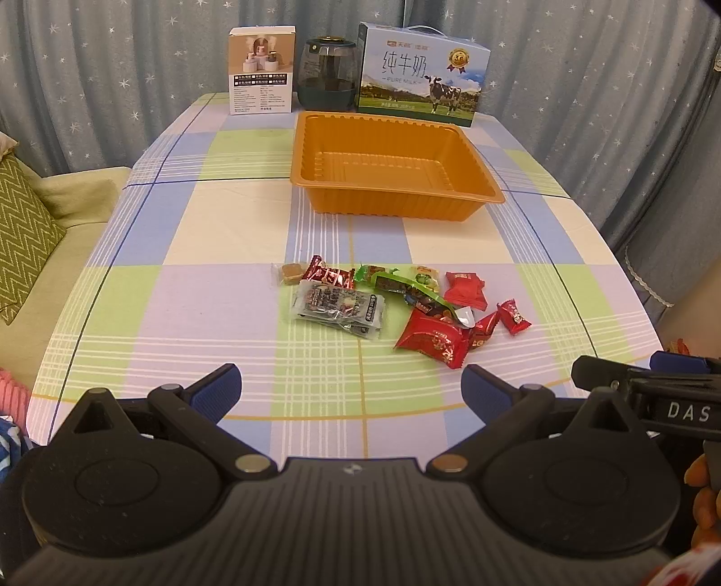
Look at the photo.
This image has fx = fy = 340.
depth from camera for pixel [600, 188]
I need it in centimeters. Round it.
Approximately 102 centimeters.

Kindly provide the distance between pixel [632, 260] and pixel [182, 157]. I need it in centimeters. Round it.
Approximately 165 centimeters.

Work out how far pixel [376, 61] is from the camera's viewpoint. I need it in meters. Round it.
Approximately 0.57 meters.

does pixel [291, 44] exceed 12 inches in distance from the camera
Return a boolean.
True

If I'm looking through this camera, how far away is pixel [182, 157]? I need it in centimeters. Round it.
Approximately 50 centimeters.

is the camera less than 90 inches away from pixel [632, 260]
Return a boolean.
True

